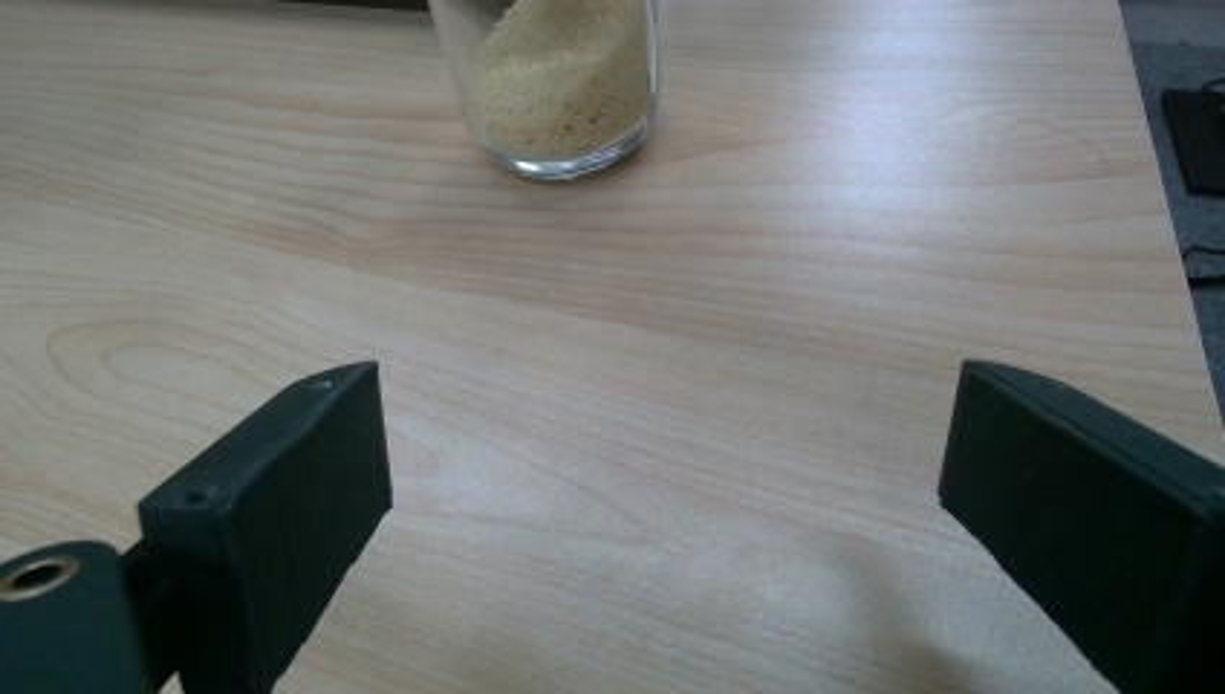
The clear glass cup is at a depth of 16.4 centimeters.
